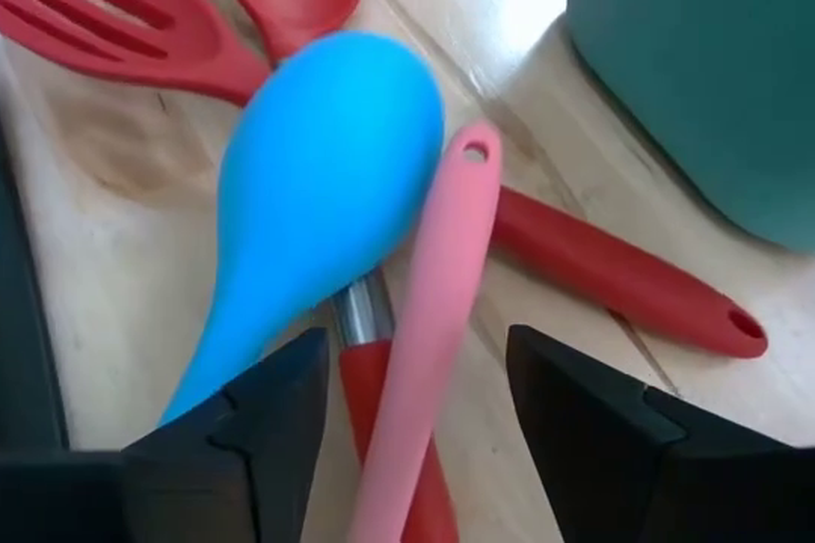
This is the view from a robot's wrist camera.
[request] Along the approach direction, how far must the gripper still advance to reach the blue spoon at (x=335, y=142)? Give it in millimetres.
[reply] That'd be 26 mm.
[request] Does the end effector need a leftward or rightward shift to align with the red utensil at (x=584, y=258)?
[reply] Right.
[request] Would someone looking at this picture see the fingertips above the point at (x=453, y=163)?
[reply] No.
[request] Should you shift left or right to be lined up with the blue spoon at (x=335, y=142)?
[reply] Should be left.
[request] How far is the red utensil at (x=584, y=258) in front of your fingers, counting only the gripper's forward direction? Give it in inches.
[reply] Roughly 1.8 in.
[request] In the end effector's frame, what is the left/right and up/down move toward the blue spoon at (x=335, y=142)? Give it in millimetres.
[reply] Go 22 mm left and 43 mm up.
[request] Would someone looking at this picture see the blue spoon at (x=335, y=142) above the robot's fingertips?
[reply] Yes.
